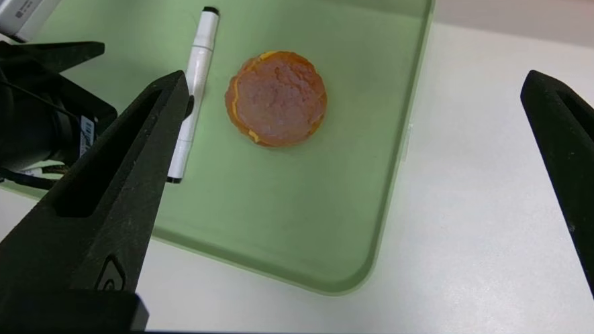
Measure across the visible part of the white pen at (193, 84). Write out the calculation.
Actual size ≈ 15.4 cm
Endpoints: (172, 182), (211, 7)
Size in pixels = sqrt((211 - 172)^2 + (182 - 7)^2) = 179 px
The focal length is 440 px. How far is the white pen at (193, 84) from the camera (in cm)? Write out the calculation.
Depth = focal length * actual size / size in pixels = 440 * 15.4 / 179 = 37.9 cm
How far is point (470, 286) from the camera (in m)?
0.32
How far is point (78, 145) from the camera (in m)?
0.27
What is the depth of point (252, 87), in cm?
31.4
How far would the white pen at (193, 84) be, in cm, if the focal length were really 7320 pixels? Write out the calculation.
Depth = focal length * actual size / size in pixels = 7320 * 15.4 / 179 = 629.8 cm
